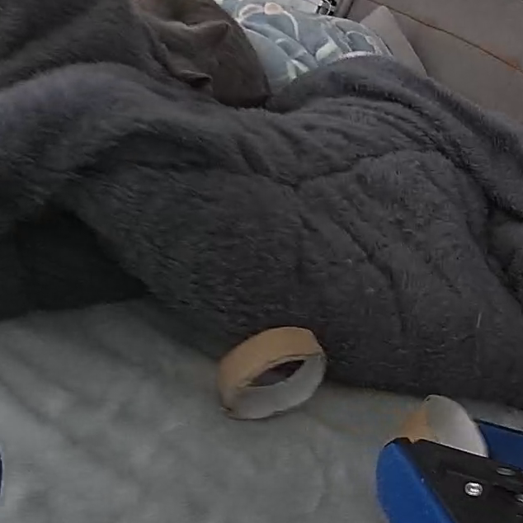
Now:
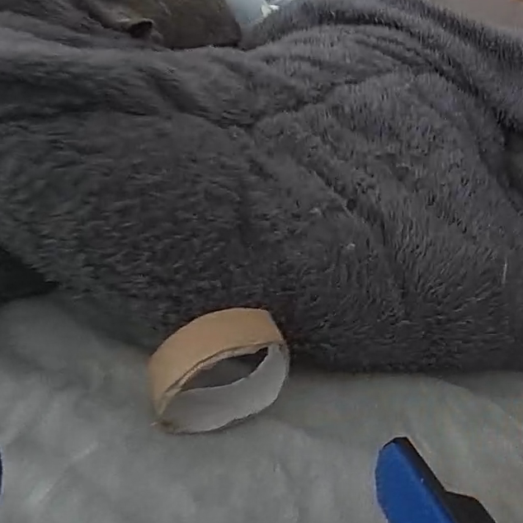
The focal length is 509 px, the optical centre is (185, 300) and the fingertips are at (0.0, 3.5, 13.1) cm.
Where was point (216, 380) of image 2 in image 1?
[265, 381]
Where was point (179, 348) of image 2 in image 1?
[249, 352]
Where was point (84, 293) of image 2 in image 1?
[178, 304]
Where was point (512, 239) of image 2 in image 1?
[487, 295]
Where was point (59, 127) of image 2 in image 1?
[192, 179]
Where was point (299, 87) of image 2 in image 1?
[333, 156]
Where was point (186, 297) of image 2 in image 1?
[257, 315]
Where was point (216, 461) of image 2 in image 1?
[264, 440]
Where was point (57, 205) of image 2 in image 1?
[185, 237]
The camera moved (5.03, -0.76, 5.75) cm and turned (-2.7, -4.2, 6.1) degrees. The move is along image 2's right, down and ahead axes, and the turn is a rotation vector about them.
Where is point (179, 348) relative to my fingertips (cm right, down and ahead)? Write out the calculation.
Match in image 1: (249, 352)
Lens distortion: small
Corrected for the turn = (249, 352) rotated by (2.7, 4.2, -6.1) degrees = (291, 319)
Disparity in x = 291 - 179 = 112 px
Pixels from centre = 291 - 185 = 106 px
Depth = (focal length * move right - pixels from centre * move ahead) / disparity = (509 * 5.03 - 106 * 5.75) / 112 = (2560.27 - 609.5) / 112 = 1950.77 / 112 = 17.4 cm
Right of the camera = (x - centre x) * depth / focal length = (179 - 185) * 17.4 / 509 = -0.2 cm
Down from the camera = (y - centre y) * depth / focal length = (348 - 300) * 17.4 / 509 = 1.6 cm
Offset = (right, down, depth) - fingertips = (-0.2, 1.6, 17.4) - (0.0, 3.5, 13.1) = (-0.2, -1.9, 4.3) cm
Would closing now pinch that exact spot? no
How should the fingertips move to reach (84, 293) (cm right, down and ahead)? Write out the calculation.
Match in image 1: (178, 304)
Lens distortion: small
Corrected for the turn = (178, 304) rotated by (2.7, 4.2, -6.1) degrees = (214, 279)
Disparity in x = 214 - 84 = 130 px
Pixels from centre = 214 - 185 = 29 px
Depth = (focal length * move right - pixels from centre * move ahead) / disparity = (509 * 5.03 - 29 * 5.75) / 130 = (2560.27 - 166.75) / 130 = 2393.52 / 130 = 18.4 cm
Right of the camera = (x - centre x) * depth / focal length = (84 - 185) * 18.4 / 509 = -3.7 cm
Down from the camera = (y - centre y) * depth / focal length = (293 - 300) * 18.4 / 509 = -0.3 cm
Offset = (right, down, depth) - fingertips = (-3.7, -0.3, 18.4) - (0.0, 3.5, 13.1) = (-3.7, -3.8, 5.3) cm
Would closing now pinch that exact spot? no
